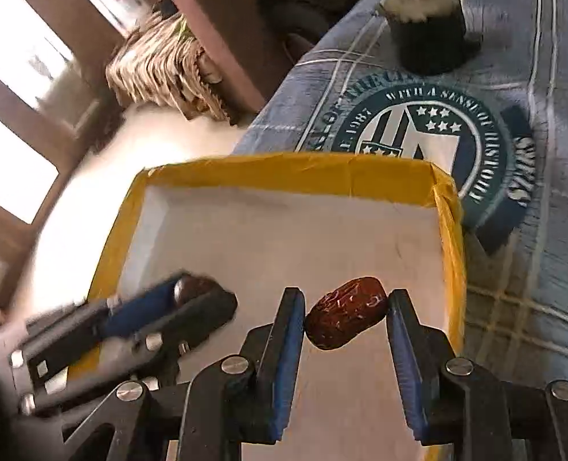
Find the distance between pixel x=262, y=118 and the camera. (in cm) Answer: 28.3 centimeters
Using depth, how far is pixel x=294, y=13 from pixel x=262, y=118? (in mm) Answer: 953 millimeters
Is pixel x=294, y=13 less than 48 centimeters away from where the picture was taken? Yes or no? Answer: no
